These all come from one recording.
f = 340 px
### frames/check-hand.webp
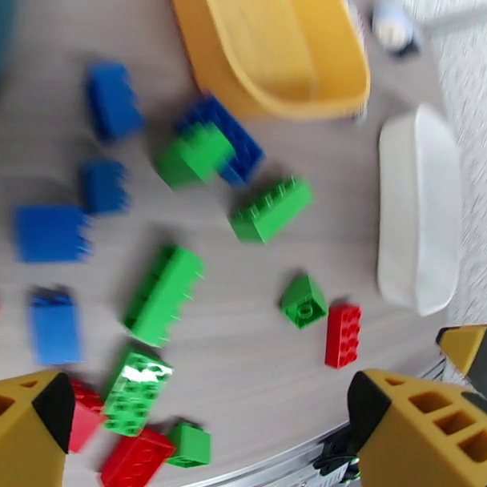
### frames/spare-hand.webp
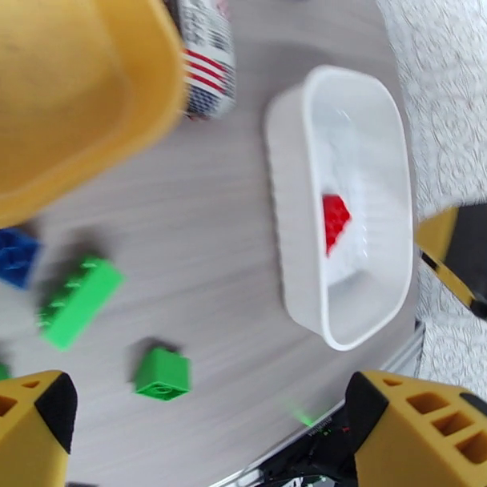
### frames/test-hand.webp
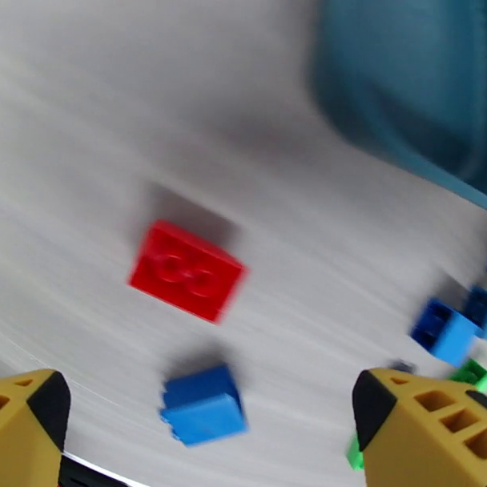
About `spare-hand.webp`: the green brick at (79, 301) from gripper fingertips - 4.9 inches
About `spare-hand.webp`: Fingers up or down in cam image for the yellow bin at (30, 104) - up
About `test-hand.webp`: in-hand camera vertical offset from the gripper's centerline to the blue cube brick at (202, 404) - 2.6 inches down
